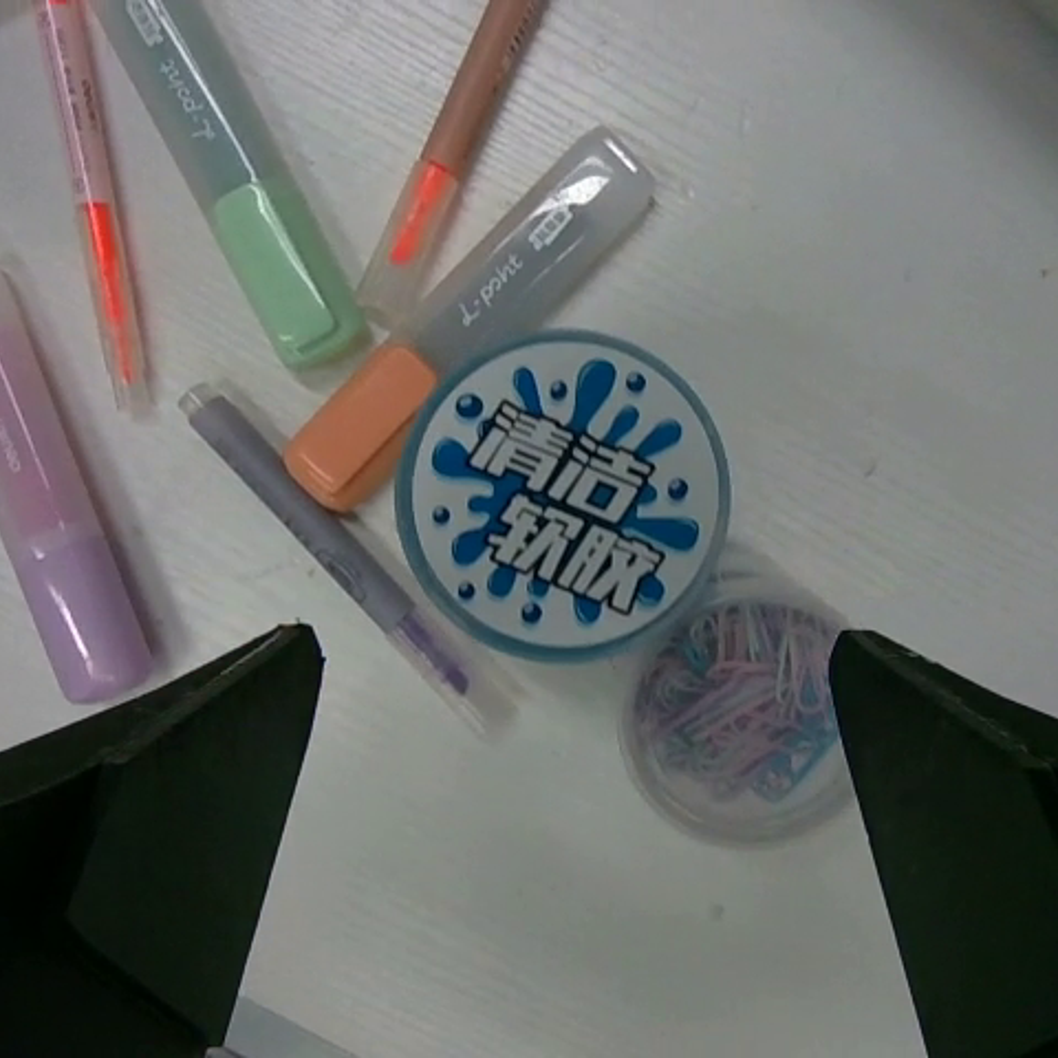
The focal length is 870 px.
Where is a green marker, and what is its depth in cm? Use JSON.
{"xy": [184, 71], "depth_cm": 20.7}
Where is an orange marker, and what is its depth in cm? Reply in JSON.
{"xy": [76, 71], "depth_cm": 21.6}
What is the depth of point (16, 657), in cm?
23.7
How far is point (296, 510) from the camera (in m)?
0.223
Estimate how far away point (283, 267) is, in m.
0.209
